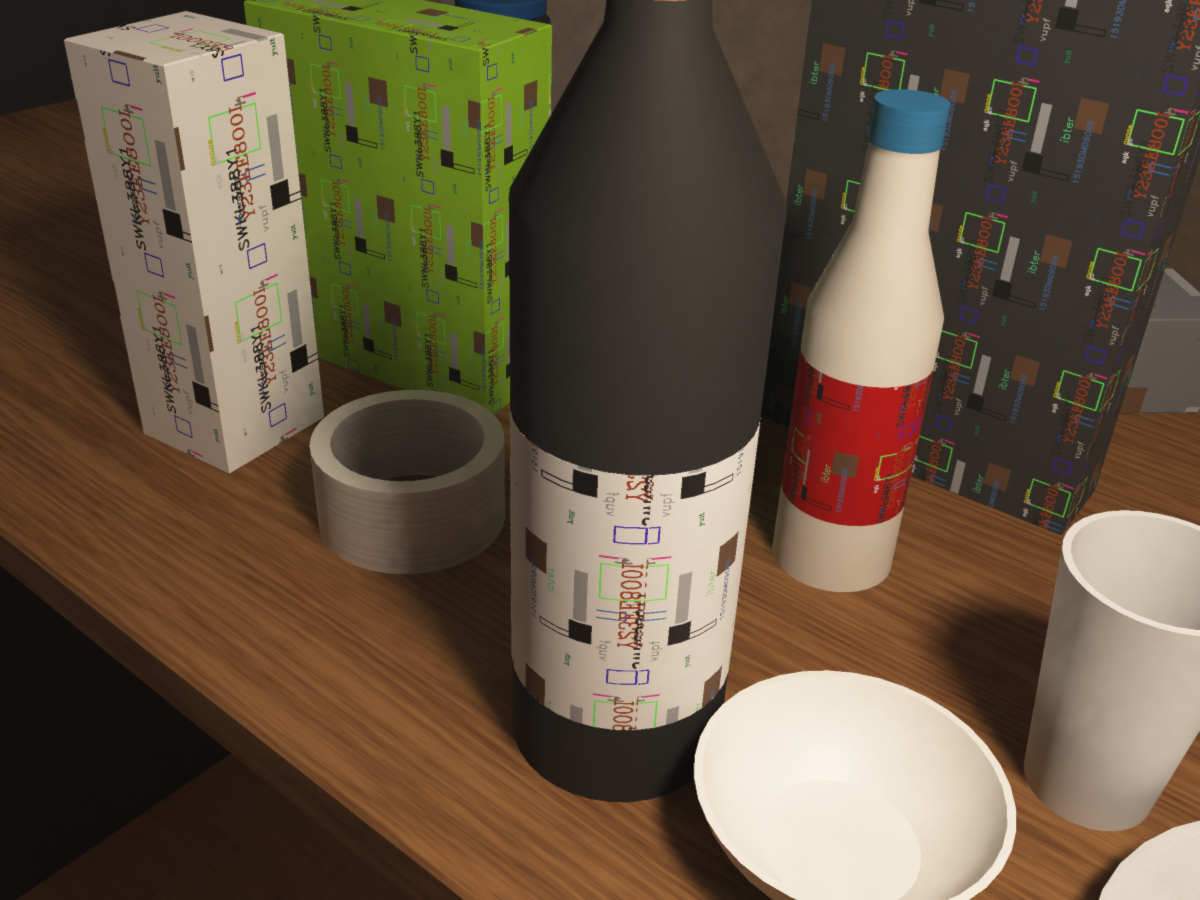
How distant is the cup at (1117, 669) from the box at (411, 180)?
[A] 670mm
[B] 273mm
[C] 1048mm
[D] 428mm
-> D
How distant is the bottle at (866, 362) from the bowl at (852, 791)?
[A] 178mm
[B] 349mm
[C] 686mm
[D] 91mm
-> A
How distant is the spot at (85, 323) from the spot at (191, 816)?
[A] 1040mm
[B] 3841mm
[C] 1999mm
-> A
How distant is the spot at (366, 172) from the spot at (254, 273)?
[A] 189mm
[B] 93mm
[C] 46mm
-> B
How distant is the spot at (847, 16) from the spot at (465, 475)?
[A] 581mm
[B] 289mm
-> B
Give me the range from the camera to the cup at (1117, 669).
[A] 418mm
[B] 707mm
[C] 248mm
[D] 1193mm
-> A
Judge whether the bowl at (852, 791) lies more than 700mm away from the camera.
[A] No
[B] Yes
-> A
